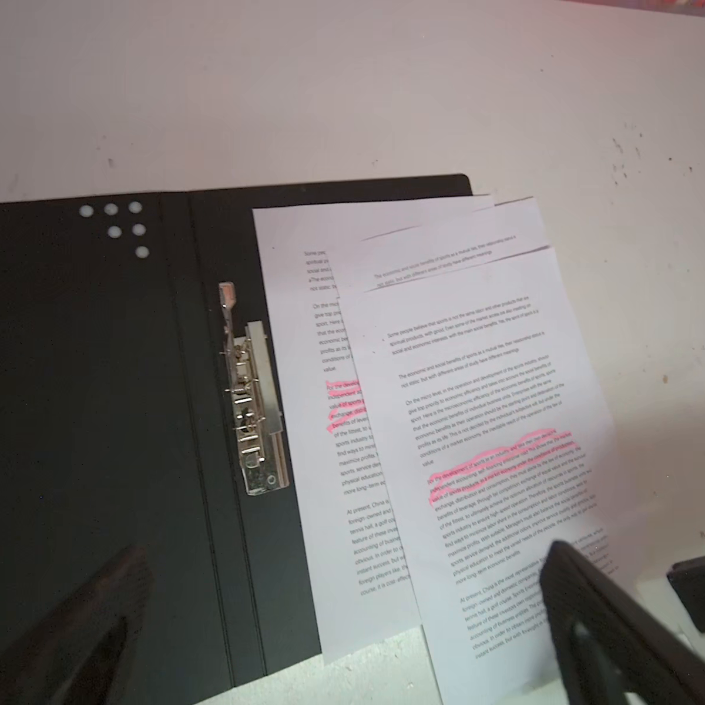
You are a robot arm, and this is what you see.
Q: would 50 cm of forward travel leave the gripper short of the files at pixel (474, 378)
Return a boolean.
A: false
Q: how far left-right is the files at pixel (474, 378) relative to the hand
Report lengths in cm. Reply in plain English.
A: Laterally, the files at pixel (474, 378) lie away from the gripper tips by 11.6 cm right.
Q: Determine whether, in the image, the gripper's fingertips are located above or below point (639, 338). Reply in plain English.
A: The gripper's fingertips appear below point (639, 338) in the image.
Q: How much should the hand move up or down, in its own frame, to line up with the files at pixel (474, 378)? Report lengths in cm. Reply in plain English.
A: The gripper's vertical error to the files at pixel (474, 378), expressed in its own frame, is 7.8 cm down.
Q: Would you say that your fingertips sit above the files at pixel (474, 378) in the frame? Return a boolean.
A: False.
